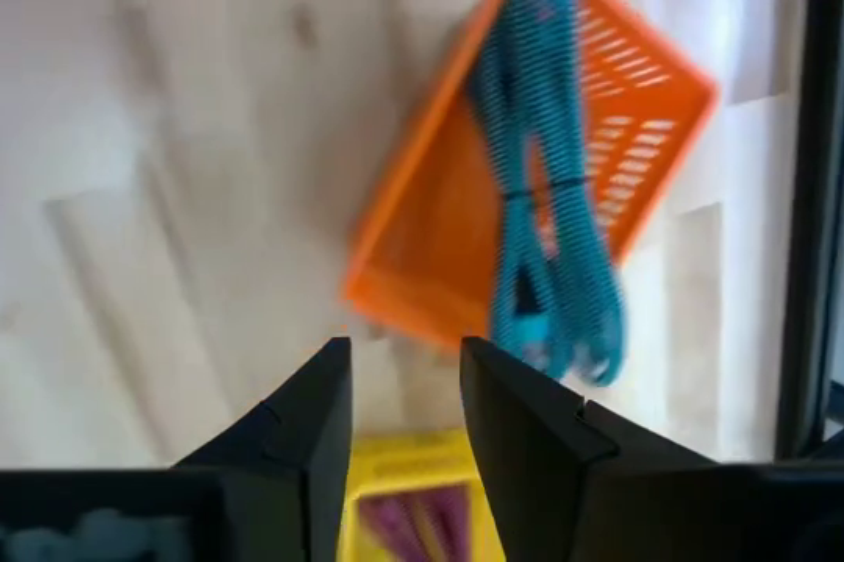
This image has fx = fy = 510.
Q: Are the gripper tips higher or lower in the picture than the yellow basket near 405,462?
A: higher
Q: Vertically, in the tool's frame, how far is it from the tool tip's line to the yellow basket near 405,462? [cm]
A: down 12.6 cm
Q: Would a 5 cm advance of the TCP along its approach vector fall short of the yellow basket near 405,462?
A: yes
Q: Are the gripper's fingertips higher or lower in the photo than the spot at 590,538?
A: higher
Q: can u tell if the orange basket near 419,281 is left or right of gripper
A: right
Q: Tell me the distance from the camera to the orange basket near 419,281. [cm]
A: about 26.6 cm
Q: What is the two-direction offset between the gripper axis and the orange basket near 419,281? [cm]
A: right 1.6 cm and down 3.9 cm
